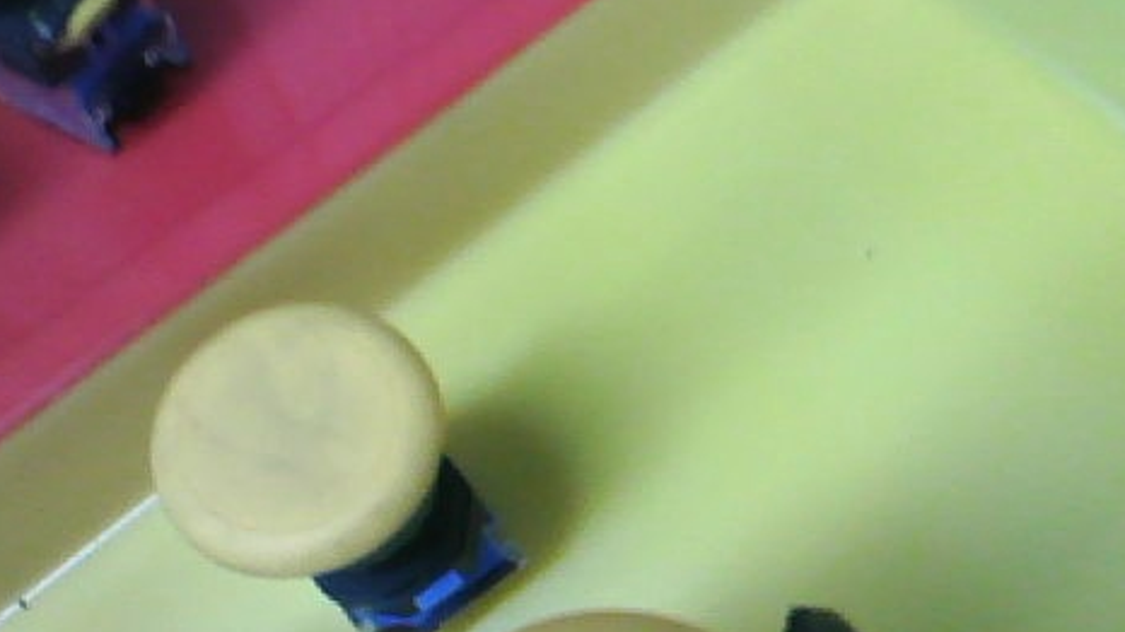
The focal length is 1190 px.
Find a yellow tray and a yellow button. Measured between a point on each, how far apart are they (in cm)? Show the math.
Yellow tray: pixel (901, 271), depth ≈ 23.7 cm
Yellow button: pixel (300, 425), depth ≈ 15.4 cm
Difference across the image ≈ 10.3 cm
Depth difference = 23.7 - 15.4 = 8.3 cm
Distance = sqrt(difference across the image^2 + depth difference^2) = sqrt(10.3^2 + 8.3^2) = 13.2 cm
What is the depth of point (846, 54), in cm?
25.7
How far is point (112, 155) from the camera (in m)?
0.26
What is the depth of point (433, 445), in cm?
15.4
